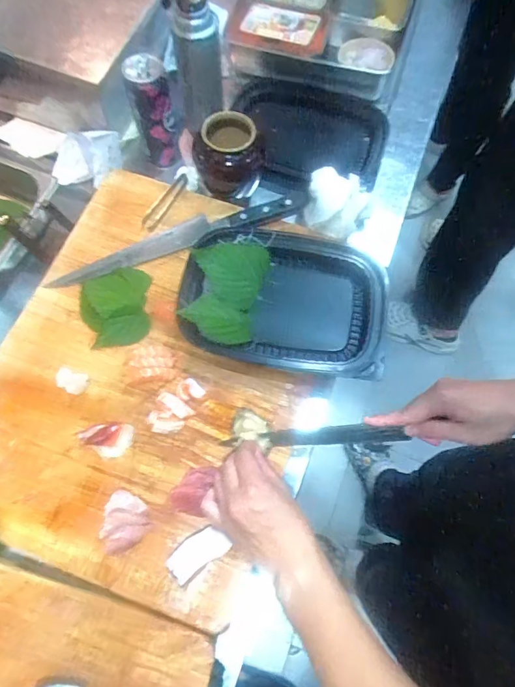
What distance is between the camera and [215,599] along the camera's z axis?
1.449ft

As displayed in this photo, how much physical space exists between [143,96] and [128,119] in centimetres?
9.0

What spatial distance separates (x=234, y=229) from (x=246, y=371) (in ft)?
0.609

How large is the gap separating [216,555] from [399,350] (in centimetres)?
113.9

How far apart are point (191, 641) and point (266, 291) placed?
390mm

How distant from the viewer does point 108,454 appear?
19.10 inches

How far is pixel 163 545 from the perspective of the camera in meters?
0.458

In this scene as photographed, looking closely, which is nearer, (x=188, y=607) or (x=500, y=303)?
(x=188, y=607)

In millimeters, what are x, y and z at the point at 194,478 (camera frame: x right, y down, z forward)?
(-68, 146, 471)

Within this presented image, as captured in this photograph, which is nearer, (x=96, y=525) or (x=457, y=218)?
(x=96, y=525)

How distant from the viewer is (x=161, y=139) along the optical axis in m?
0.622

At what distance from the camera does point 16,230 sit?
1.824 ft

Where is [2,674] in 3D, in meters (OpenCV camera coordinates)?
(-0.246, 0.319, 0.418)

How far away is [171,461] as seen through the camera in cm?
49.2

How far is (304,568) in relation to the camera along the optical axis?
0.384 meters

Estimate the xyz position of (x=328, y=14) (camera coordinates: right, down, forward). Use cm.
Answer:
(11.4, -52.4, 69.1)

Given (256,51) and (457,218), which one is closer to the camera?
(256,51)

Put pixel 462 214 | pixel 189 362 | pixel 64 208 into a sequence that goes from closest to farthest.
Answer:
pixel 189 362
pixel 64 208
pixel 462 214

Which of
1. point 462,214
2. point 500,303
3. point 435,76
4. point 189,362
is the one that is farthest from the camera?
point 500,303

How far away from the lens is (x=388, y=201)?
2.168 ft

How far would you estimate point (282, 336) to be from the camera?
21.34 inches

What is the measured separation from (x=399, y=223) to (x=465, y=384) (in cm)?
34.4

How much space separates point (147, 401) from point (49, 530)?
16.7cm
